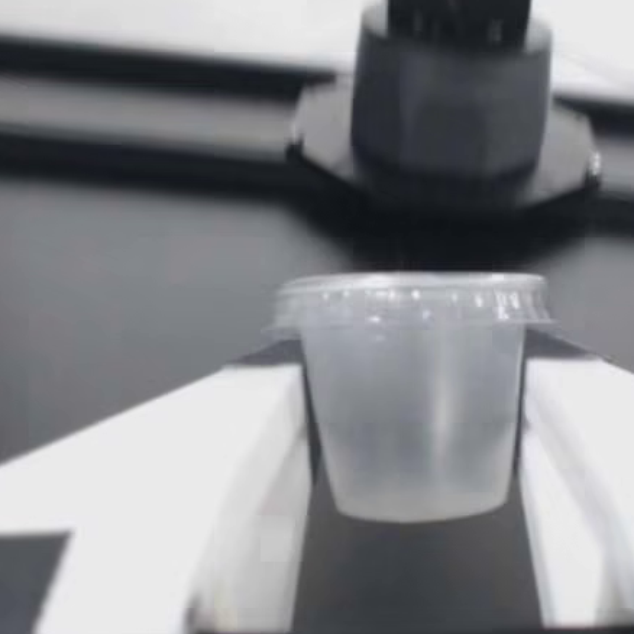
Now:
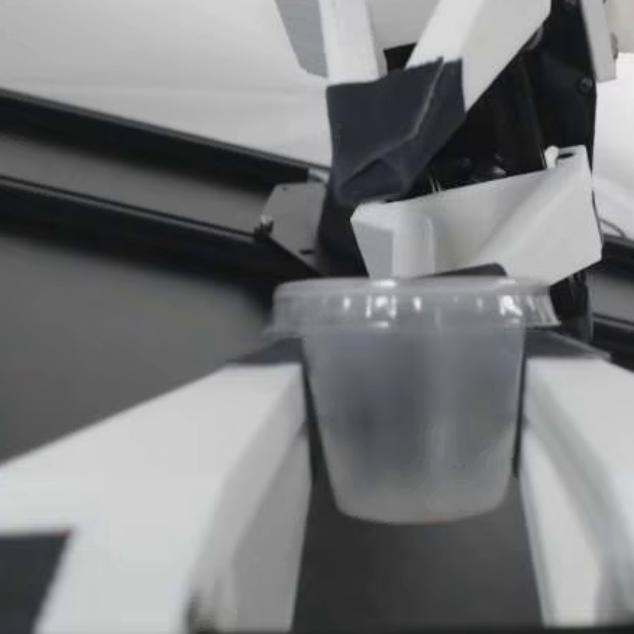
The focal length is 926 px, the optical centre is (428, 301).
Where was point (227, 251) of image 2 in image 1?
[265, 171]
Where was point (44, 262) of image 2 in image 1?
[86, 207]
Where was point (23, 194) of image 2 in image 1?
[58, 141]
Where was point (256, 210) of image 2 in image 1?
[288, 126]
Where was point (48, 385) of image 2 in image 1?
[102, 328]
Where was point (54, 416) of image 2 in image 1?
[111, 357]
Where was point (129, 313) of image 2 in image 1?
[174, 247]
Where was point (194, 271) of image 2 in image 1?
[234, 196]
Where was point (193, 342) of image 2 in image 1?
[239, 268]
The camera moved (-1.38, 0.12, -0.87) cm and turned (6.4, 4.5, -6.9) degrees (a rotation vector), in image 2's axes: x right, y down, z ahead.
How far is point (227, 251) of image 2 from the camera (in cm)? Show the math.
Same point in image 1: (265, 171)
Lens distortion: small
Corrected for the turn = (265, 171) rotated by (-6.4, -4.5, 6.9) degrees = (202, 251)
Shift in x = 202 - 227 = -25 px
Pixels from centre = 202 - 428 = -226 px
Depth = (focal length * move right - pixels from centre * move ahead) / shift = (926 * (-1.38) - (-226) * (-0.87)) / (-25) = (-1277.88 - 196.62) / (-25) = -1474.5 / (-25) = 59.0 cm
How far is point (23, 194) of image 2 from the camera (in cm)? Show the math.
Same point in image 1: (58, 141)
Lens distortion: small
Corrected for the turn = (58, 141) rotated by (-6.4, -4.5, 6.9) degrees = (-6, 194)
Shift in x = -6 - 23 = -29 px
Pixels from centre = -6 - 428 = -434 px
Depth = (focal length * move right - pixels from centre * move ahead) / shift = (926 * (-1.38) - (-434) * (-0.87)) / (-29) = (-1277.88 - 377.58) / (-29) = -1655.46 / (-29) = 57.1 cm
